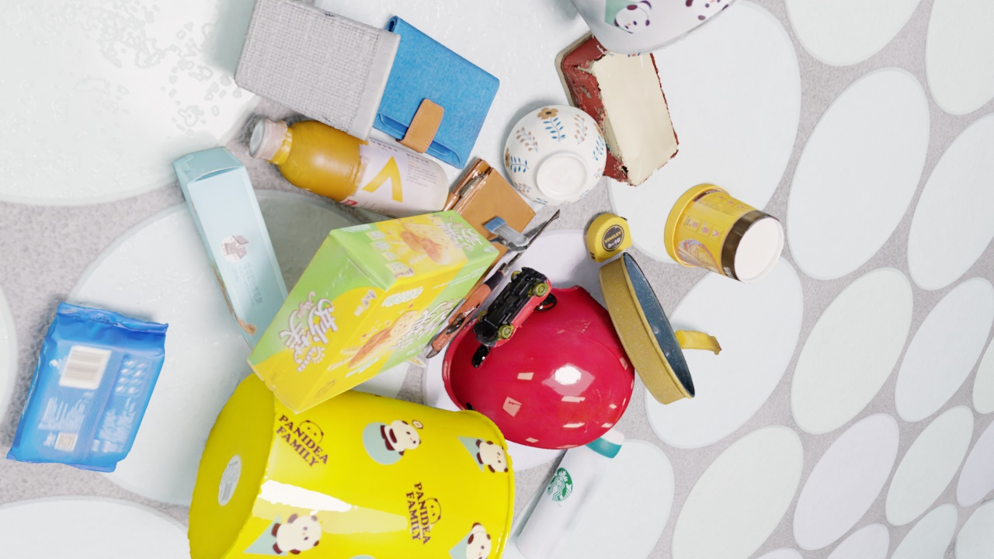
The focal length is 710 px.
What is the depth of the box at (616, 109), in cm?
80.6
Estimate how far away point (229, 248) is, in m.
0.617
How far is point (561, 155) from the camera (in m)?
0.741
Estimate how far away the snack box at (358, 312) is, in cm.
66.0
